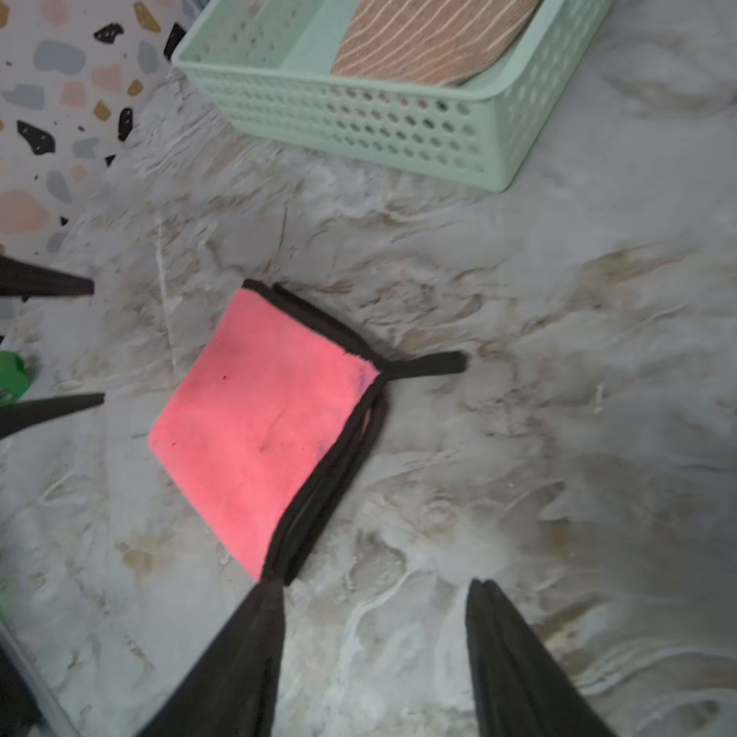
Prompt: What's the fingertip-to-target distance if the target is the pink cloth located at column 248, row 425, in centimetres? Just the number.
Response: 21.3

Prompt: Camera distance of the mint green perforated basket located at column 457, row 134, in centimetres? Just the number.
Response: 25.5

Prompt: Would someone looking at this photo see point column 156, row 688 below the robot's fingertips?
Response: yes

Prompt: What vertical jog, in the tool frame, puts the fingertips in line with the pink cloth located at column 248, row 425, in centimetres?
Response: 7.5 down

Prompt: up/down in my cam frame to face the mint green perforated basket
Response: up

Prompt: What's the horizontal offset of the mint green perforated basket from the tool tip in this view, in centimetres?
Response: 4.7 to the right

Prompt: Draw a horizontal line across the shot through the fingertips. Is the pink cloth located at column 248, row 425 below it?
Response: no

